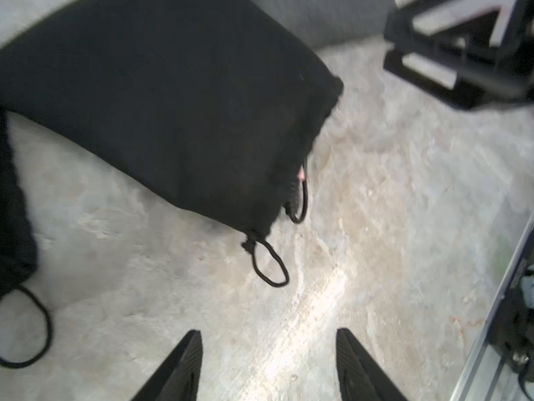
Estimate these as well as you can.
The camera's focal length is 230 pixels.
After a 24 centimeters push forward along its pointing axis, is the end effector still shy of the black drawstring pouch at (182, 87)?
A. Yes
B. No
B.
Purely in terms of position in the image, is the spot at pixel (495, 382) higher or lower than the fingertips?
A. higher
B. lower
B.
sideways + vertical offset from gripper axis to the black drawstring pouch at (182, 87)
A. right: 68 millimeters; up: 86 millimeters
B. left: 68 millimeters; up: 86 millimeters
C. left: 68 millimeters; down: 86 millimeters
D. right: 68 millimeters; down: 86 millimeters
B.
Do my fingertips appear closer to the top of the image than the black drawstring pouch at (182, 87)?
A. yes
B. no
B.
